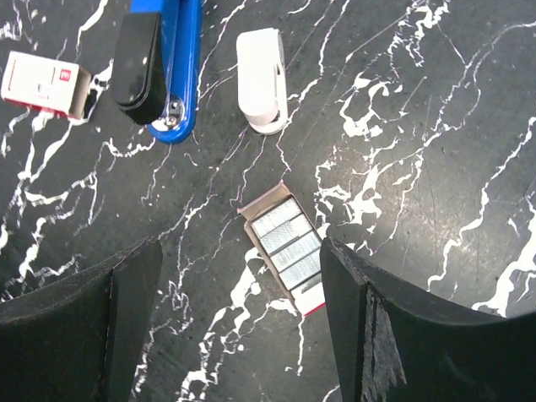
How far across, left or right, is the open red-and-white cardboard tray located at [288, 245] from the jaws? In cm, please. 2.9 centimeters to the right
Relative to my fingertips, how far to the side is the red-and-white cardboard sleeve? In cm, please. 15.8 centimeters to the left
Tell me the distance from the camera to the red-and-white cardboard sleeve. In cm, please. 28.4 centimeters
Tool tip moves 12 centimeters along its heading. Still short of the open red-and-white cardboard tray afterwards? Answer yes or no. no
